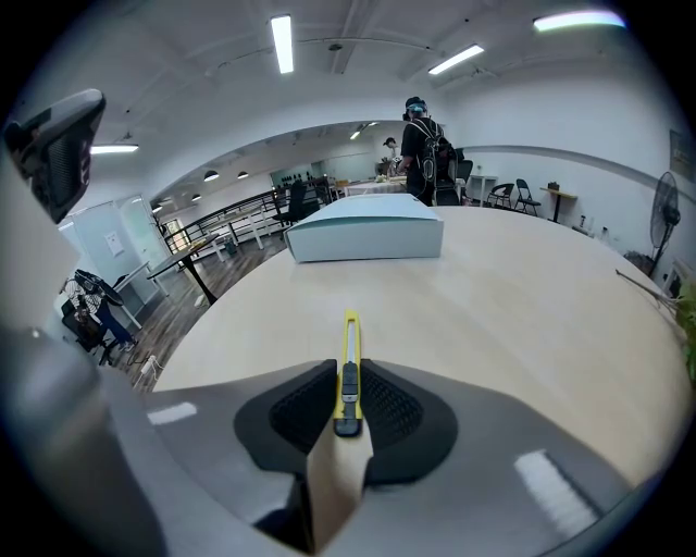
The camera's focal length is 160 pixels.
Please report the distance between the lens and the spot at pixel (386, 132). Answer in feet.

15

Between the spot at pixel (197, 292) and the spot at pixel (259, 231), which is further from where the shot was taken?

spot at pixel (259, 231)

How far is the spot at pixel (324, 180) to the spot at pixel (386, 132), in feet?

12

